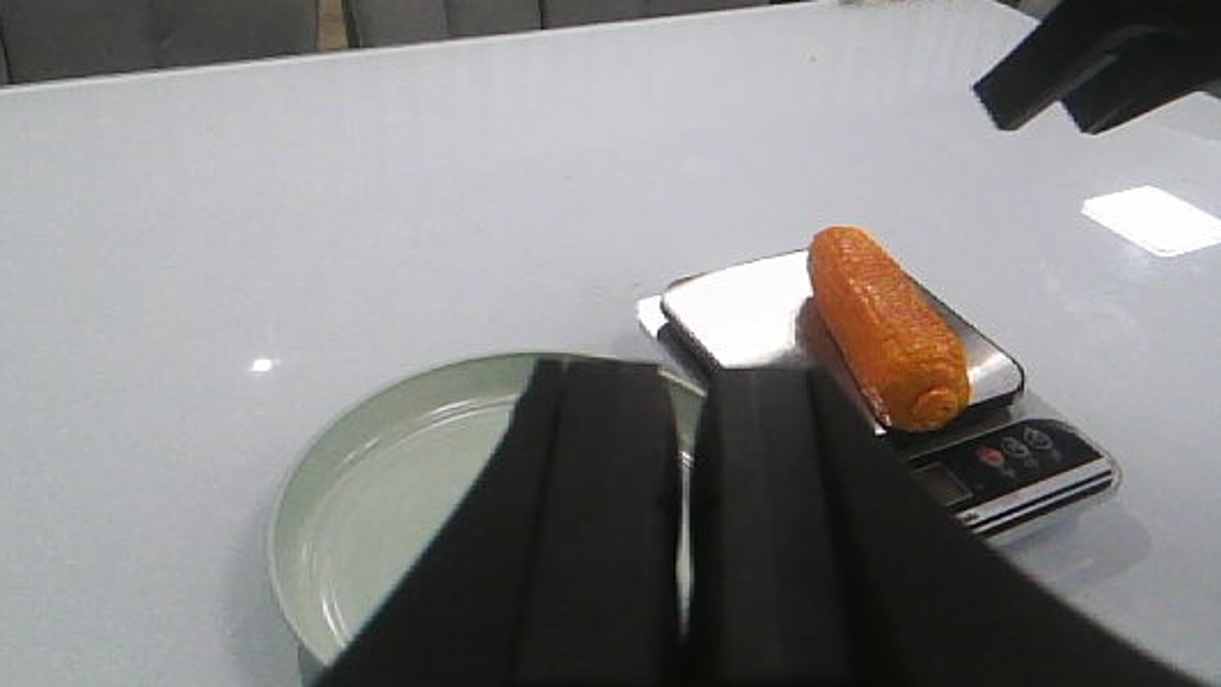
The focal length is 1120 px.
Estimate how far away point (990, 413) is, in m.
0.518
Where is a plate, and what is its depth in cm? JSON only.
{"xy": [386, 472], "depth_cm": 46.7}
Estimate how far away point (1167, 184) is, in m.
0.811
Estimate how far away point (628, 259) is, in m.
0.658
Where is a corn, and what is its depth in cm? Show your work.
Pixel: (901, 351)
Opposite edges: (841, 350), (928, 304)
Apparent size = sqrt((928 - 841)^2 + (350 - 304)^2) = 98 px
Actual size ≈ 4.4 cm
Distance from the camera = focal length * actual size / apparent size = 1120 * 4.4 / 98 = 50.3 cm
